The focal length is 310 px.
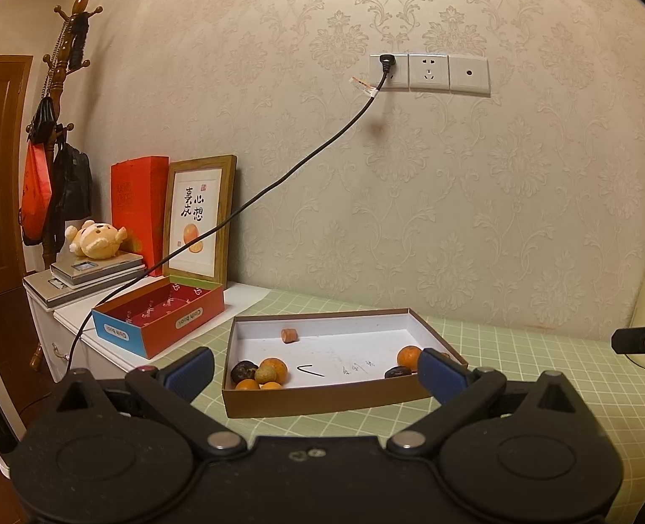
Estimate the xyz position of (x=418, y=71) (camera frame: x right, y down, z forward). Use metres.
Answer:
(0.204, -0.410, 0.559)

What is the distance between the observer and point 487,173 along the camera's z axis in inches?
22.24

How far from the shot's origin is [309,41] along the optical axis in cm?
63.7

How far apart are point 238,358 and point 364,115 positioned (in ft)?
1.822

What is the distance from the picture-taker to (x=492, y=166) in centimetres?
55.8

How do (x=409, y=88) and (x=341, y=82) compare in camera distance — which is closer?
(x=409, y=88)

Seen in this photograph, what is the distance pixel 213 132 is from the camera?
805mm

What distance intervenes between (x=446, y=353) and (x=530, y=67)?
61.5 centimetres

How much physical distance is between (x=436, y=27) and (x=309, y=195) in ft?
1.673

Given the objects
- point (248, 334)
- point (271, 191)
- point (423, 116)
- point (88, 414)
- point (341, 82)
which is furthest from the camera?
point (271, 191)

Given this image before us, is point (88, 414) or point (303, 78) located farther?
point (303, 78)

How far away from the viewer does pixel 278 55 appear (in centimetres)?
67.7

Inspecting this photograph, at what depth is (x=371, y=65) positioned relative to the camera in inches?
23.46

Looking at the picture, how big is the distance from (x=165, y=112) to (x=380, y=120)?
2.339ft

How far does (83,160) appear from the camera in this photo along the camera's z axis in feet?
3.194

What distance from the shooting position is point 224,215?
76.2 cm

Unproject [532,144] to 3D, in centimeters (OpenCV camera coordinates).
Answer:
(43.3, -24.9, 50.9)

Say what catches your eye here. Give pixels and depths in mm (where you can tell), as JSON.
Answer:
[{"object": "green-checked table", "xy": [536, 369], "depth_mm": 428}, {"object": "dark flat fruit", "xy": [398, 372]}, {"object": "greenish-tan fruit", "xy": [266, 376], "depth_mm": 391}, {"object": "shallow brown tray", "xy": [325, 401], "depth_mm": 357}, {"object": "wall socket", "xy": [388, 71], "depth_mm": 575}]
